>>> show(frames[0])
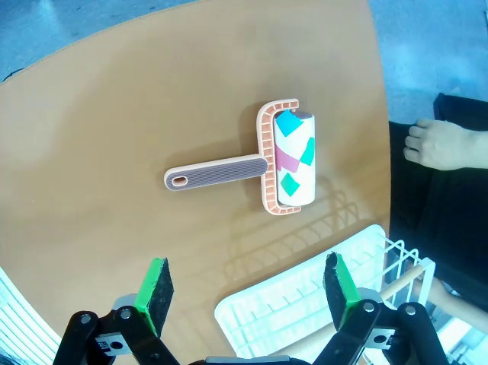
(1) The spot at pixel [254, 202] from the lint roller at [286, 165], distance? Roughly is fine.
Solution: 72 millimeters.
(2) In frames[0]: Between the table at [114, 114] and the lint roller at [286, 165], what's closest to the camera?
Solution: The table.
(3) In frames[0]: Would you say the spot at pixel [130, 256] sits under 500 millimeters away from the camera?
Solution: Yep.
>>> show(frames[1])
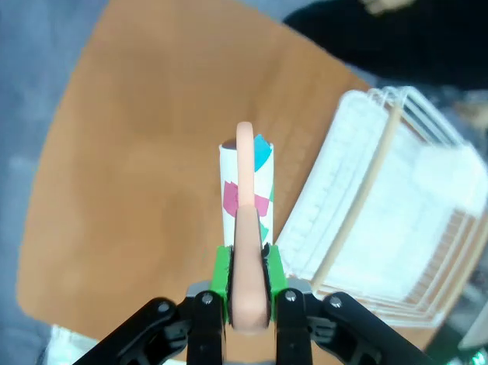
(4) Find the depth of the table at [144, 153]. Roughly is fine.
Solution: 354 millimeters.
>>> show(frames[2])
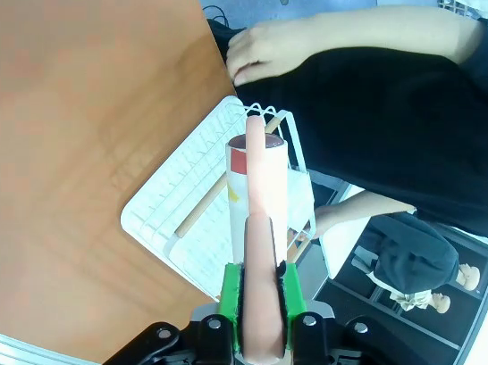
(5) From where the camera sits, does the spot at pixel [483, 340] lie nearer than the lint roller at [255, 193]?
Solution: Nope.
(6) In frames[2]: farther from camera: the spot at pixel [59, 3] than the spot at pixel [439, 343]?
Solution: Nope.
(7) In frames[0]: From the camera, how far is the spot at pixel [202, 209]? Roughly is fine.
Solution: 327 millimeters.
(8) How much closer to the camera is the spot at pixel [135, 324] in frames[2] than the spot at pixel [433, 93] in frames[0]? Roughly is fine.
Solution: 795 millimeters.
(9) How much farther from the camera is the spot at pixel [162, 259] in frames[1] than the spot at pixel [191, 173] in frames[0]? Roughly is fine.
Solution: 109 millimeters.
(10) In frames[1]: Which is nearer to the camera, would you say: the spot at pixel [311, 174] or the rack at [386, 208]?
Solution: The spot at pixel [311, 174].
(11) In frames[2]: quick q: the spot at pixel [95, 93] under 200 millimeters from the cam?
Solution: Nope.
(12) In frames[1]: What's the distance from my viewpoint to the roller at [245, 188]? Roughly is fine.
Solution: 170 millimeters.
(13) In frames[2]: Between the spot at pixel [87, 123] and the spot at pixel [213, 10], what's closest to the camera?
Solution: The spot at pixel [87, 123].
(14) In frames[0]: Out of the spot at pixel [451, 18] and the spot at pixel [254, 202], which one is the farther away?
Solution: The spot at pixel [451, 18].
